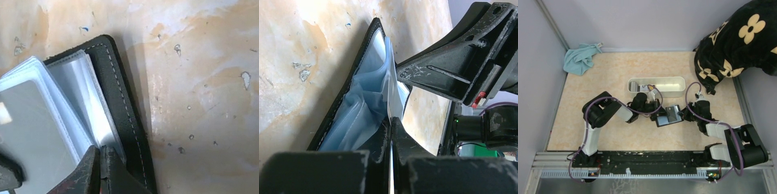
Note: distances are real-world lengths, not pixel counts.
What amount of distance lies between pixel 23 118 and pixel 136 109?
0.059 m

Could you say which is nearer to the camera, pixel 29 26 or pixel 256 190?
pixel 256 190

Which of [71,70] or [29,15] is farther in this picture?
[29,15]

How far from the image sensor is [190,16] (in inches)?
5.05

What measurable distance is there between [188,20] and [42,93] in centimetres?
7.5

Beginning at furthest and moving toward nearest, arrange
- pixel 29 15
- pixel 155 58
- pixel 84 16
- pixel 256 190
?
pixel 29 15, pixel 84 16, pixel 155 58, pixel 256 190

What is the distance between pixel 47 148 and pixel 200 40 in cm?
9.1

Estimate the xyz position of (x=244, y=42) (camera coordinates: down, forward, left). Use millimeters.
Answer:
(-20, 117, -42)

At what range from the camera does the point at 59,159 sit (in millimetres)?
158

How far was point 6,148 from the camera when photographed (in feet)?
0.541

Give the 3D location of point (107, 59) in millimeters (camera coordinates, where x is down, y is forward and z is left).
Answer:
(-17, 143, 10)

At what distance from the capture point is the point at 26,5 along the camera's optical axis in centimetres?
18.7

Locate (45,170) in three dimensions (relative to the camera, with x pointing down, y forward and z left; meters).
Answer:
(0.039, 0.162, 0.045)

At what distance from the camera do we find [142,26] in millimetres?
141

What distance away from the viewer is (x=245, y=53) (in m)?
0.117

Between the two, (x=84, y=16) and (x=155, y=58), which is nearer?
(x=155, y=58)

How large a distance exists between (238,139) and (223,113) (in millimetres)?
11

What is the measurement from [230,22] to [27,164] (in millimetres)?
121

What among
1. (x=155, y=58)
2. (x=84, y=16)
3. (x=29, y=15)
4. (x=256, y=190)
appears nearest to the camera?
(x=256, y=190)

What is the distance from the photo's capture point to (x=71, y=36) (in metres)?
0.167

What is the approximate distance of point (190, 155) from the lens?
0.132 meters

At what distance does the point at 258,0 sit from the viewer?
11.3 cm
